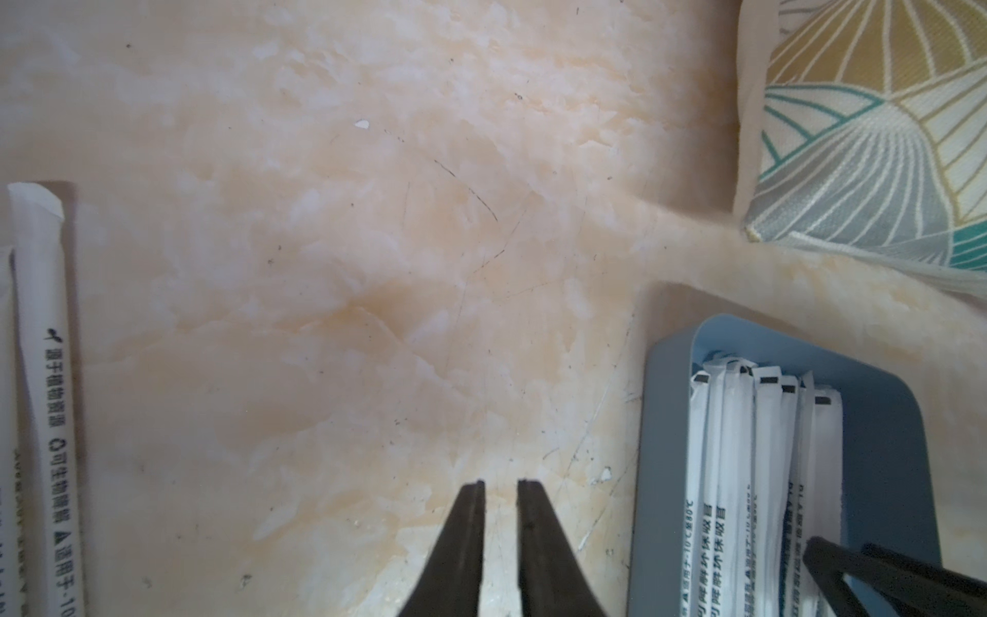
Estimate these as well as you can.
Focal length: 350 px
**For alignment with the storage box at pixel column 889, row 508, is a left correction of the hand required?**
no

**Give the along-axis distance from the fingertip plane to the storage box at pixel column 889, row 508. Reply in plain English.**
The axial distance from the jaws to the storage box at pixel column 889, row 508 is 3.2 in.

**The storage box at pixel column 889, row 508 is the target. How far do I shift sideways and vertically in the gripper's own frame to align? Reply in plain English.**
In the gripper frame, pointing the fingers straight at the storage box at pixel column 889, row 508 calls for a shift of 10.0 in right and 4.9 in down.

